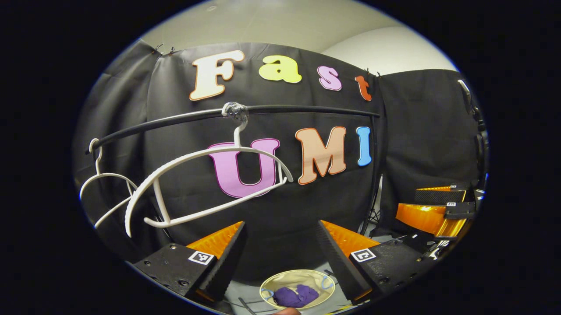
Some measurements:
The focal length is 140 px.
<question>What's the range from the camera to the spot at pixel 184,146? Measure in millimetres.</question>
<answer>477 mm</answer>
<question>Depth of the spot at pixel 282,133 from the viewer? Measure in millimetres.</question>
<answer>597 mm</answer>
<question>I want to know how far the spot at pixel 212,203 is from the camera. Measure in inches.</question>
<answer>20.6 in</answer>
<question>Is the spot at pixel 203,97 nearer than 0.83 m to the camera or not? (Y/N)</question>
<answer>Y</answer>
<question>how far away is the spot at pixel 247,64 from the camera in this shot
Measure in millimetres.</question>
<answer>526 mm</answer>
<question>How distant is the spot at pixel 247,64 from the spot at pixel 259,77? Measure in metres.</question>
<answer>0.118 m</answer>
